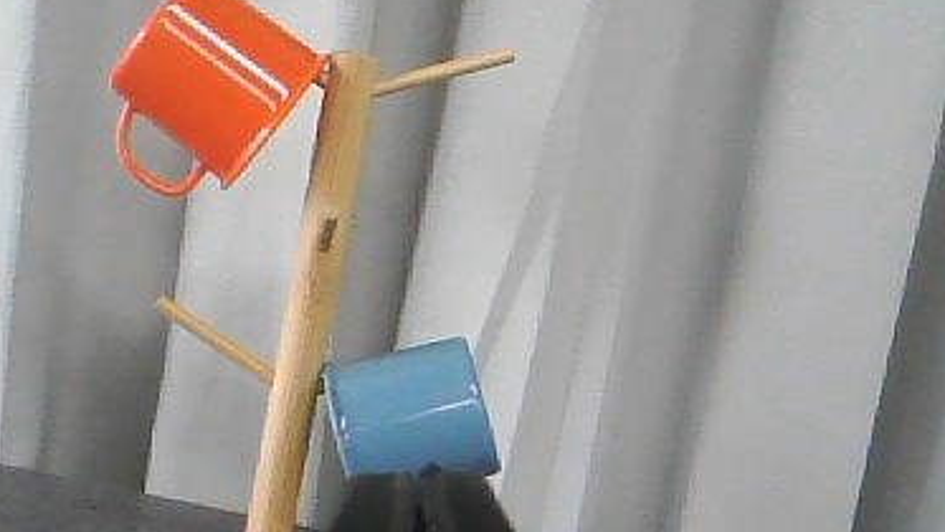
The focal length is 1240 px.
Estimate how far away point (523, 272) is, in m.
0.69
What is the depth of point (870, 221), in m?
0.66
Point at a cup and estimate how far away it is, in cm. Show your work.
Location: (214, 69)
Opposite edges: (133, 45), (262, 142)
Span in pixels = √((262 - 133)² + (142 - 45)²) = 161 px
Actual span ≈ 6.6 cm
Distance = focal length × actual span / span in pixels = 1240 × 6.6 / 161 = 50.8 cm
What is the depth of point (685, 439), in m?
0.73
